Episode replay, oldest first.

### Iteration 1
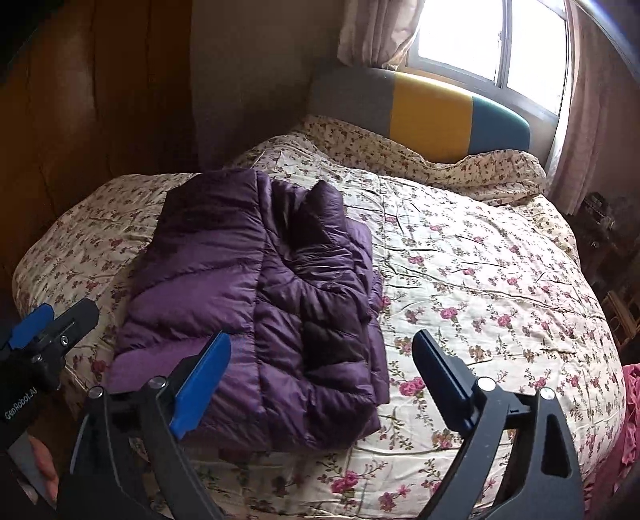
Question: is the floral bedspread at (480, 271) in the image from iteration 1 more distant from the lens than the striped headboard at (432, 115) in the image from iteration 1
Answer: Nope.

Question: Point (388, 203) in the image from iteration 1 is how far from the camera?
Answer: Roughly 0.492 m.


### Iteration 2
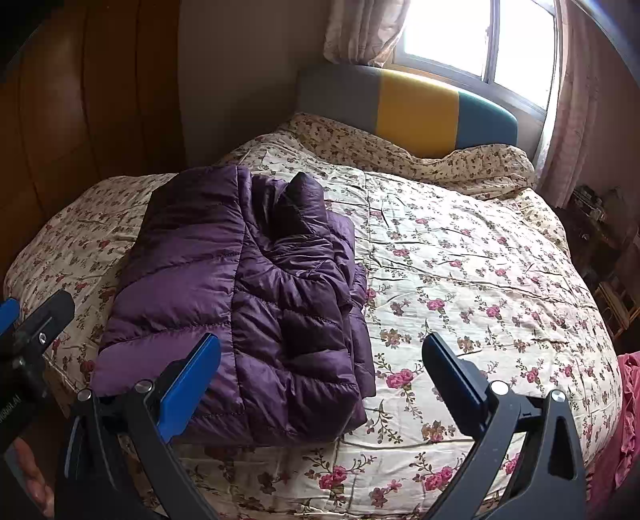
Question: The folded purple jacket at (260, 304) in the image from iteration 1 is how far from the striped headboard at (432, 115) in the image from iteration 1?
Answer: Roughly 1.116 m.

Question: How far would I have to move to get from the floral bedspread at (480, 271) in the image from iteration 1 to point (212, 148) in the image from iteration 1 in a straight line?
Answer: Roughly 1.720 m.

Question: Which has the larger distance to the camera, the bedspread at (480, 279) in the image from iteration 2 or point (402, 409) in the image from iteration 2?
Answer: The bedspread at (480, 279) in the image from iteration 2.

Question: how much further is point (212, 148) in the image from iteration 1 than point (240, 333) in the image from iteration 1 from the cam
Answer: Roughly 1.314 m.

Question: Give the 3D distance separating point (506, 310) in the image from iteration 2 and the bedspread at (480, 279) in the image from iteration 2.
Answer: Roughly 0.070 m.

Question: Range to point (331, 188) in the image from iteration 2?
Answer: Roughly 0.506 m.

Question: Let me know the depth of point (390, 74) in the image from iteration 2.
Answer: Roughly 0.818 m.

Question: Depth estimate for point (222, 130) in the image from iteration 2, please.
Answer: Roughly 1.304 m.

